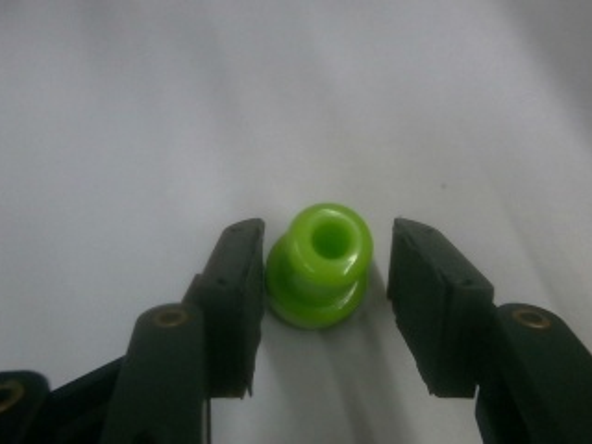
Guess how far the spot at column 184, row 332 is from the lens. 2.4 inches
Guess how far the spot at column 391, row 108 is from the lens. 5.4 inches
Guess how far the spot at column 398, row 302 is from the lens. 3.4 inches
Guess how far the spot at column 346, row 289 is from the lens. 3.5 inches
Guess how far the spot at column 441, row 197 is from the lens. 5.0 inches
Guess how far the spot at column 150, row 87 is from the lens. 5.3 inches
